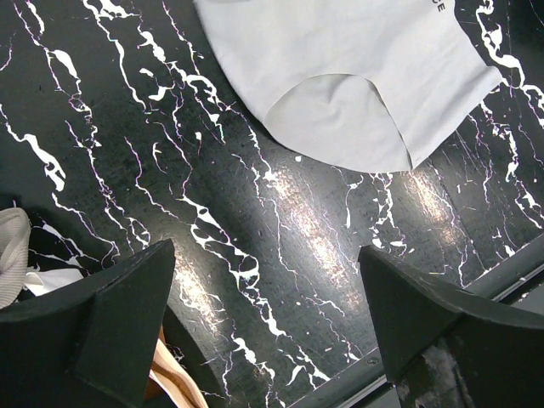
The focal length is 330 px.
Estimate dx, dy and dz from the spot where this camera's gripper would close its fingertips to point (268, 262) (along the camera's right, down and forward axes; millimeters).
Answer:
(-3, 31, 152)

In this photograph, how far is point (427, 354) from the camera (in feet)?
0.278

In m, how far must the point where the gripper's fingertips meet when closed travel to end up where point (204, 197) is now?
0.155

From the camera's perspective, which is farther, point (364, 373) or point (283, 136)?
point (364, 373)

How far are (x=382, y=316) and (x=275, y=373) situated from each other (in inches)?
8.82

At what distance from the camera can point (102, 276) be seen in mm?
96

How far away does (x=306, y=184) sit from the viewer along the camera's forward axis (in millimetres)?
303

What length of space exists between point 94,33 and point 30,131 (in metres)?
0.097

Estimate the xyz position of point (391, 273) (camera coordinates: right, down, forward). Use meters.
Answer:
(0.039, 0.022, 0.110)

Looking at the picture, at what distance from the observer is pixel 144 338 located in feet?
0.369

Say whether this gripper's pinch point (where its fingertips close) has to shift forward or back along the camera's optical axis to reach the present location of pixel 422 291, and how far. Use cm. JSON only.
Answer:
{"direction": "back", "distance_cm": 6.1}

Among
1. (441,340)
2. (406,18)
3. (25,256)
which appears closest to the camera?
(441,340)

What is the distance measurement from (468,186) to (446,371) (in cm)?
29.9

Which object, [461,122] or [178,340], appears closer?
[178,340]

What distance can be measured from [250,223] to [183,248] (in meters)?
0.063

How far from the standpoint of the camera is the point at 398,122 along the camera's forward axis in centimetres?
31.0

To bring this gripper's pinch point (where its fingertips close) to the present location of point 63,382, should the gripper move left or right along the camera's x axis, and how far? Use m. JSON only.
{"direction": "left", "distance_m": 0.043}

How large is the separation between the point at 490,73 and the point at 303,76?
0.188m

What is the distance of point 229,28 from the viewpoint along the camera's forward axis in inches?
11.28

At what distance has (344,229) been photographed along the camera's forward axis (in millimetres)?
310

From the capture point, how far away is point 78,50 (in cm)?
27.2

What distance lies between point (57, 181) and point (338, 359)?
0.297m

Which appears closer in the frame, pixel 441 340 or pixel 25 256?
pixel 441 340

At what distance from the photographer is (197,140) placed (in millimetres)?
288

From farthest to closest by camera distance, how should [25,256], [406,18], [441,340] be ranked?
1. [406,18]
2. [25,256]
3. [441,340]

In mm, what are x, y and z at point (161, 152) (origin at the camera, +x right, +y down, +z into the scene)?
(-96, -47, 284)

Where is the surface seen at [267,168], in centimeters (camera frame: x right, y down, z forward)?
(-0.5, -3.4, 29.7)
